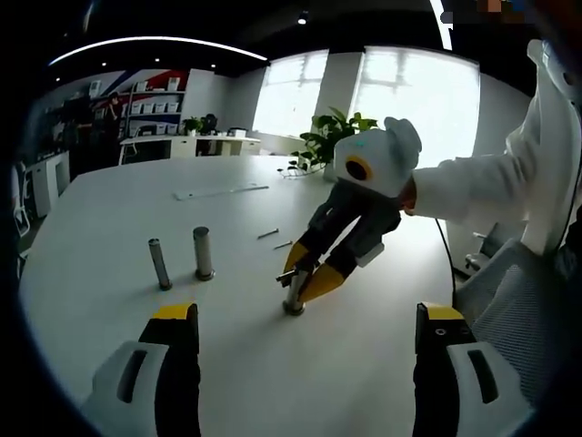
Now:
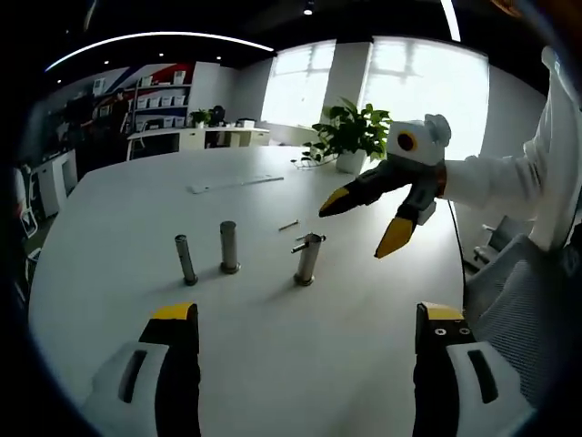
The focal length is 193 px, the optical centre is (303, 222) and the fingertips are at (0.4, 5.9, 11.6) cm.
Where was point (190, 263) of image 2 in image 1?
[164, 267]
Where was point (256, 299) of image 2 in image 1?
[230, 307]
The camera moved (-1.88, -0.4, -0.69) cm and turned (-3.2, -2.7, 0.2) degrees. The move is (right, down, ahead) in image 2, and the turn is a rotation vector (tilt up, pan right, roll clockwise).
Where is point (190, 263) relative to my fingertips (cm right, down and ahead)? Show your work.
Same point in image 1: (164, 267)
Lens distortion: too large to triangulate
Estimated depth ≈ 18.3 cm
Right of the camera ≈ -12.4 cm
Down from the camera ≈ 4.5 cm
Offset = (right, down, depth) − fingertips = (-12.4, 4.5, 18.3) − (0.4, 5.9, 11.6) = (-12.8, -1.4, 6.7) cm
Is that point where the fingertips would close? no
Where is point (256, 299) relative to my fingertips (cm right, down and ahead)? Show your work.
Same point in image 1: (230, 307)
Lens distortion: too large to triangulate
Estimated depth ≈ 20.0 cm
Right of the camera ≈ -5.2 cm
Down from the camera ≈ 8.6 cm
Offset = (right, down, depth) − fingertips = (-5.2, 8.6, 20.0) − (0.4, 5.9, 11.6) = (-5.6, 2.7, 8.4) cm
Is that point where the fingertips would close? no
